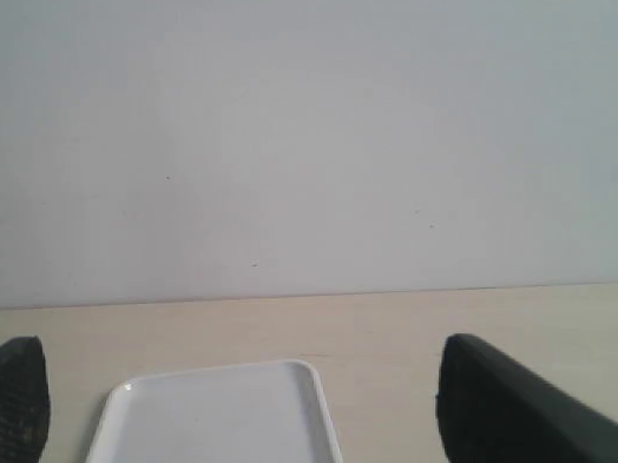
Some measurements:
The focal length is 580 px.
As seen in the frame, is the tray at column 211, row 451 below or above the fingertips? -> The tray at column 211, row 451 appears below the fingertips in the frame.
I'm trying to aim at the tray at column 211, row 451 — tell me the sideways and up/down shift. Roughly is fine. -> 2cm left and 26cm down.
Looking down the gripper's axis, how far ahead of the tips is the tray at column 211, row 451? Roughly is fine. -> 27cm ahead.
